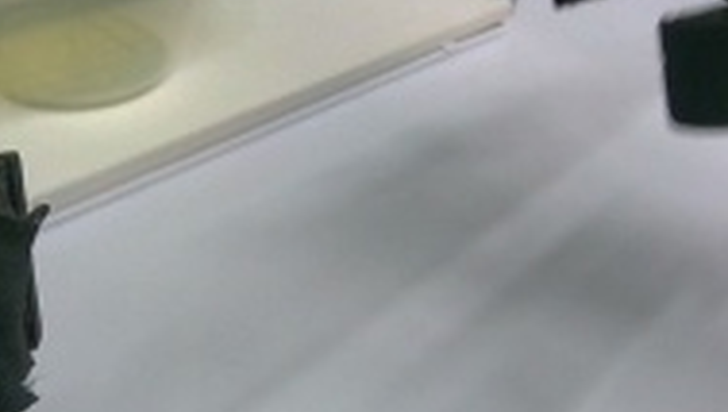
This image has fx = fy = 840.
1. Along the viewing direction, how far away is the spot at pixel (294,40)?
13.3 inches
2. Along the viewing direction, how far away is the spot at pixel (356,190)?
11.7 inches
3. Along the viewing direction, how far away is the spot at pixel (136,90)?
11.0 inches
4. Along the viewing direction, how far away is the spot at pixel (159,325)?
9.1 inches
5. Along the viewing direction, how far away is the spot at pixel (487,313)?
10.5 inches
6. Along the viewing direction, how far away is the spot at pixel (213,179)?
11.2 inches
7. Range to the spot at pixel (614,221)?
12.7 inches
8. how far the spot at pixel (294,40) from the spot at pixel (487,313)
5.6 inches
